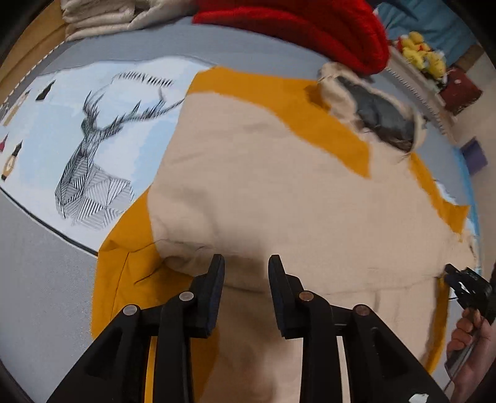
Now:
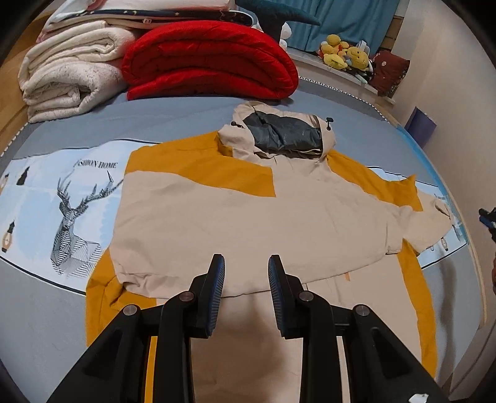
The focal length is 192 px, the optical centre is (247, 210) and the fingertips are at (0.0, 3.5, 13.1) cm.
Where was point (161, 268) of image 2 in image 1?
[226, 239]
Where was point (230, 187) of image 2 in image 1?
[329, 150]
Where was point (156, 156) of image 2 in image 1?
[237, 81]
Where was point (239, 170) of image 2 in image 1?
[339, 134]
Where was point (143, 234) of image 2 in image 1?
[210, 183]
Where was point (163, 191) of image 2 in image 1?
[245, 129]
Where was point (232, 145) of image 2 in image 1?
[331, 103]
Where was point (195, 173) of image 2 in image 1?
[291, 119]
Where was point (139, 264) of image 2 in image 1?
[193, 229]
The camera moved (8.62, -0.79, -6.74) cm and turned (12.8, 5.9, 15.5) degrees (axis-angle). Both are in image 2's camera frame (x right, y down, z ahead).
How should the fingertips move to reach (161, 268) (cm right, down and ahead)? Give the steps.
In image 1: (226, 239)
Lens distortion: too large to triangulate
Depth: about 21.2 cm
Right of the camera: about -10.6 cm
Down from the camera: about 7.2 cm
From the fingertips = (right, down, depth) - fingertips = (-10.6, 7.2, 21.2) - (0.0, 3.5, 13.1) = (-10.6, 3.7, 8.1) cm
Would the fingertips close on that exact spot? no
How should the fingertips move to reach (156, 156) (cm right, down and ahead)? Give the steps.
In image 1: (237, 81)
Lens distortion: too large to triangulate
Depth: about 30.2 cm
Right of the camera: about -16.1 cm
Down from the camera: about -9.6 cm
From the fingertips = (right, down, depth) - fingertips = (-16.1, -9.6, 30.2) - (0.0, 3.5, 13.1) = (-16.1, -13.1, 17.1) cm
Would the fingertips close on that exact spot? no
